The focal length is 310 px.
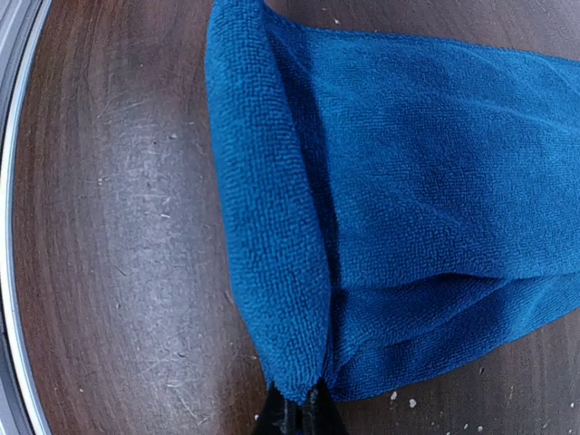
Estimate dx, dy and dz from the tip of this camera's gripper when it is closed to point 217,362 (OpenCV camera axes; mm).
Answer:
(-30, -1, 9)

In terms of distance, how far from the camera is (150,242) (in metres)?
0.106

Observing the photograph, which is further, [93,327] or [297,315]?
[93,327]

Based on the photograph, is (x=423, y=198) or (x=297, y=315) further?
(x=423, y=198)

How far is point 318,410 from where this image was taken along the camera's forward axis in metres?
0.065

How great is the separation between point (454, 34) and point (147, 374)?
21.8cm

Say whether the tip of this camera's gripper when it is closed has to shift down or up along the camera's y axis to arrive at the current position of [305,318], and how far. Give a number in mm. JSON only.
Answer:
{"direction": "up", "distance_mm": 27}

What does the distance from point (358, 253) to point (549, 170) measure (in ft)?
0.358

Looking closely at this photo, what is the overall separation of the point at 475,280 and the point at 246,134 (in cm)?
9.6

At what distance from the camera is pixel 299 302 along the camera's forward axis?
0.259ft

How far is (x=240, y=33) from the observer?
0.086m

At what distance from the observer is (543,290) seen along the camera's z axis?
0.342 feet

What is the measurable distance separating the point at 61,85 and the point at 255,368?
15.9 cm

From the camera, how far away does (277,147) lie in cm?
8.4

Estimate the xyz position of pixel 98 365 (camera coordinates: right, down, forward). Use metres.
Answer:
(-0.079, 0.061, 0.096)

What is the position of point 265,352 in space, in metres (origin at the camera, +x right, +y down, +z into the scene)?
(-0.008, 0.037, 0.078)

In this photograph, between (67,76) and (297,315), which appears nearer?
(297,315)

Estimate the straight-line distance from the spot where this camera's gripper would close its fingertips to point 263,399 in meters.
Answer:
0.020

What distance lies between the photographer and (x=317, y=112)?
0.363 feet

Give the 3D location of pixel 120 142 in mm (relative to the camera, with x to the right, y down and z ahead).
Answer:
(-72, -30, 111)

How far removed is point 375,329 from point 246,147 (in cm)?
6.9

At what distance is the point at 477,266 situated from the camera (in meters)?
0.099

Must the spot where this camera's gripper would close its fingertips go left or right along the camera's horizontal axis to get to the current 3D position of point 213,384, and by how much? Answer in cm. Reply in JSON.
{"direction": "left", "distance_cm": 3.2}

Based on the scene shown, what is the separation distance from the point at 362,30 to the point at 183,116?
3.66 inches

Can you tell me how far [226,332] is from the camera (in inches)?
4.06
